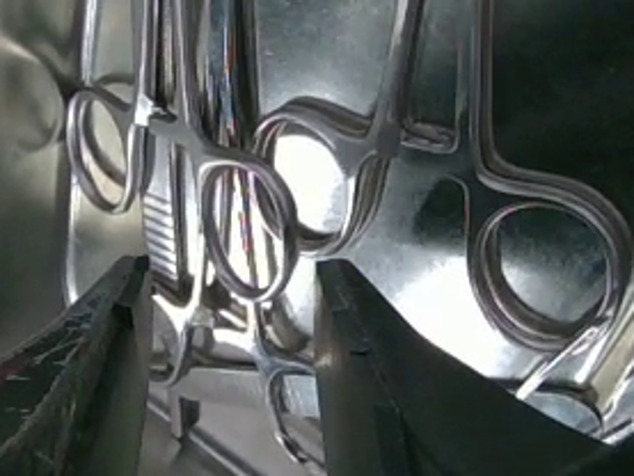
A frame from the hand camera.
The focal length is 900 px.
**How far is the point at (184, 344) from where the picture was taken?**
The camera is 20.3 cm from the point at (184, 344).

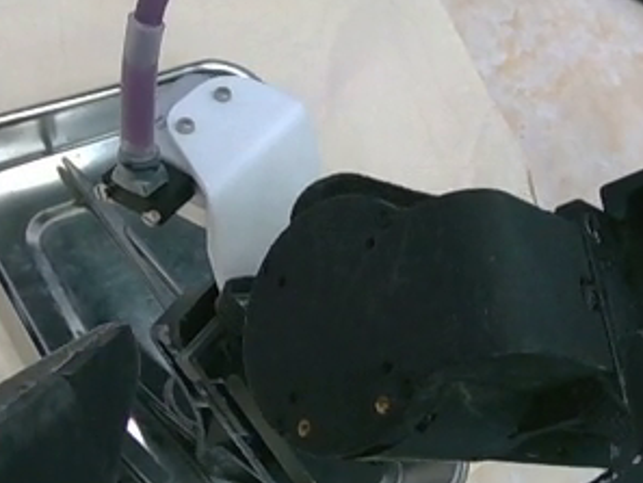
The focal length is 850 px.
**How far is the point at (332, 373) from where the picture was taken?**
The camera is 17.3 cm from the point at (332, 373).

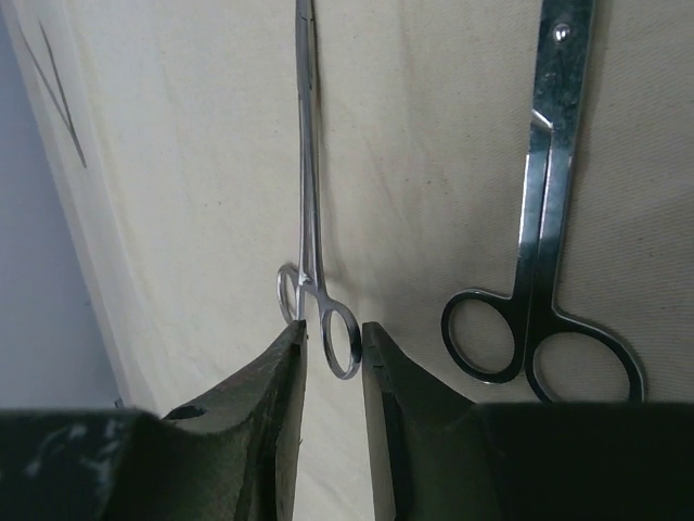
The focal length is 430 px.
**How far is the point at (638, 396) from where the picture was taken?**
The camera is 9.0 cm from the point at (638, 396).

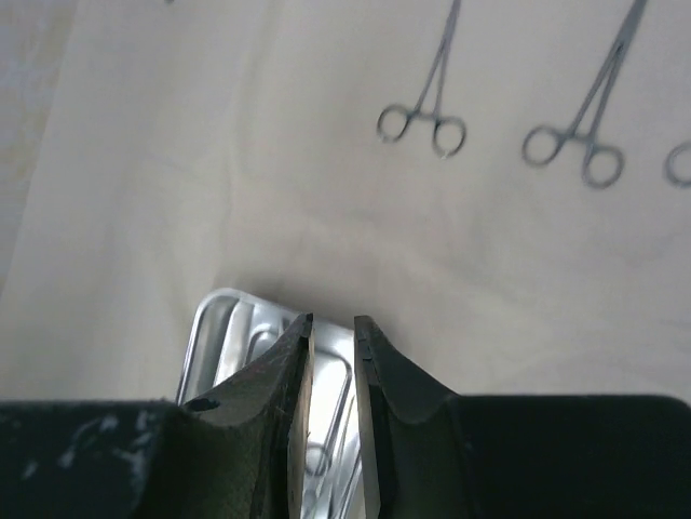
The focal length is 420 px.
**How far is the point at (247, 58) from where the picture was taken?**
The camera is 36.1 cm from the point at (247, 58).

